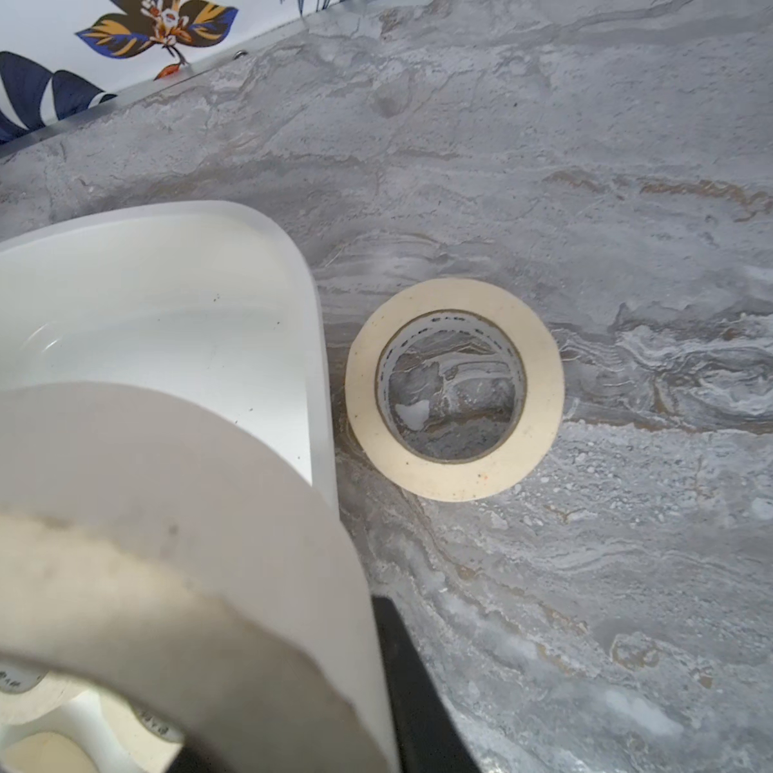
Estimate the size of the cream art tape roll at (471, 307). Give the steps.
Real size ≈ 11.5 cm
Edges: (454, 278), (454, 500)
Size in the image = 500 − 278 = 222 px
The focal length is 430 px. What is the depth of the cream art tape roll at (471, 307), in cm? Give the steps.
Depth = focal length × real size / size in the image = 430 × 11.5 / 222 = 22.3 cm
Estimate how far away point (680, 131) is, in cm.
26.0
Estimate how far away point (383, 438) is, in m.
0.24
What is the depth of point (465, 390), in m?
0.27
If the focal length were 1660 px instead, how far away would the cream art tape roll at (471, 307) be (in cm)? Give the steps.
Depth = focal length × real size / size in the image = 1660 × 11.5 / 222 = 86.0 cm
